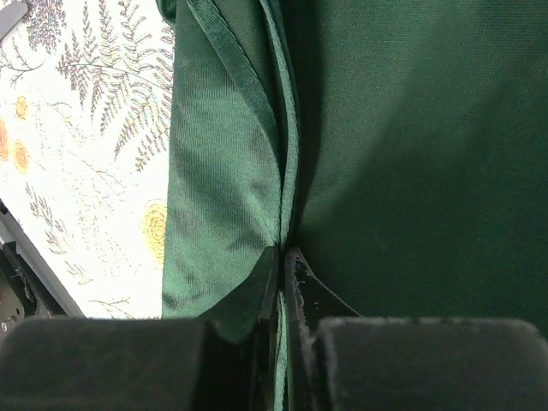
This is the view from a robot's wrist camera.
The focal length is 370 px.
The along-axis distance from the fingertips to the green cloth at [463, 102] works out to 1.1 centimetres.
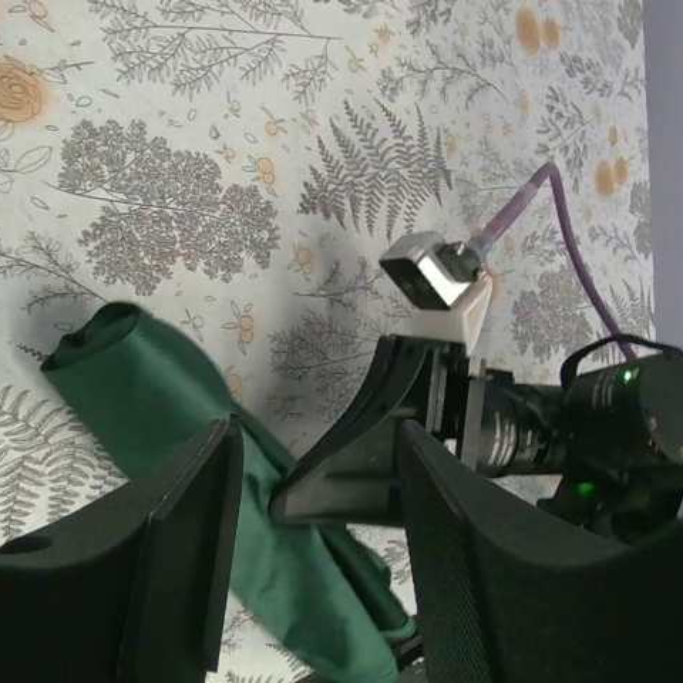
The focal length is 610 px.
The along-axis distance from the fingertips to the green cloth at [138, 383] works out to 7.8 centimetres.
